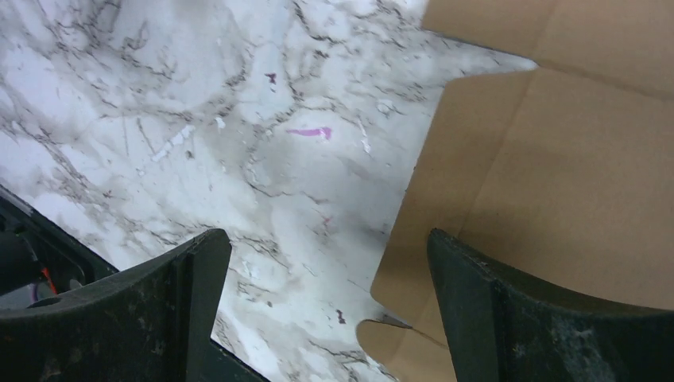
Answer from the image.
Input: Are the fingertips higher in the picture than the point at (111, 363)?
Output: Yes.
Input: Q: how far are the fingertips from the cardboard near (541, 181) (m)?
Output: Close to 0.088 m.
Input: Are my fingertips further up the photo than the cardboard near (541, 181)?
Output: No.
